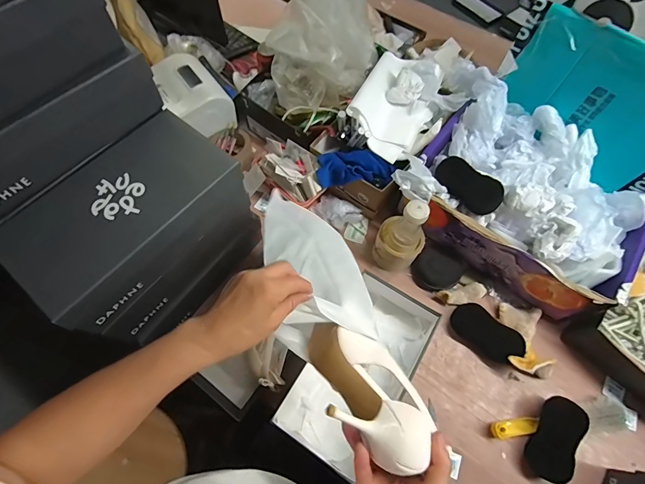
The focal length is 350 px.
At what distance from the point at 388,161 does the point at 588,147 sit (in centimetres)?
35.7

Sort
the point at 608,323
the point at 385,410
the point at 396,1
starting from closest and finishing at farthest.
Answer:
the point at 385,410, the point at 608,323, the point at 396,1

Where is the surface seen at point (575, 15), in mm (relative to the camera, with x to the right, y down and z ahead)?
(407, -365, 570)

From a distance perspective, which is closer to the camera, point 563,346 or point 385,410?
point 385,410

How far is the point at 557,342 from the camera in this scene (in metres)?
0.689

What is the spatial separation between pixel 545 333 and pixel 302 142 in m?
0.623

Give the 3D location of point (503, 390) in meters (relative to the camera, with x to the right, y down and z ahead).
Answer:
(0.328, 0.270, 0.649)

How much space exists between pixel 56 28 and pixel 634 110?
2.746ft

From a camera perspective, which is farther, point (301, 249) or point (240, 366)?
point (240, 366)

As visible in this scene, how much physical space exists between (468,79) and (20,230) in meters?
0.821

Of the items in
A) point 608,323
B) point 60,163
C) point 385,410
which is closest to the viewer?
point 385,410

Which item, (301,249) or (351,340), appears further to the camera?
(301,249)

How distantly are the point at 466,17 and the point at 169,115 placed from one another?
235.6 centimetres

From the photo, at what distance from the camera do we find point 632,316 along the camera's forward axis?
666 millimetres

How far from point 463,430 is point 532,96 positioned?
633 millimetres

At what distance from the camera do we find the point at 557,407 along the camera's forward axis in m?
0.603

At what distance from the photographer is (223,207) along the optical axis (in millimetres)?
543

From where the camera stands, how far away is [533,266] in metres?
0.626

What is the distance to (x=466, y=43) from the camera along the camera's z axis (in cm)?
107.9

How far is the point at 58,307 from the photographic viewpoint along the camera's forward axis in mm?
398

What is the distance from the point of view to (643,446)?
619 mm

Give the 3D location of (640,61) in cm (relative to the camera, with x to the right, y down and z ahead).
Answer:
(48.6, -27.6, 54.4)

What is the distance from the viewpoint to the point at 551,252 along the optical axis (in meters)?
0.580
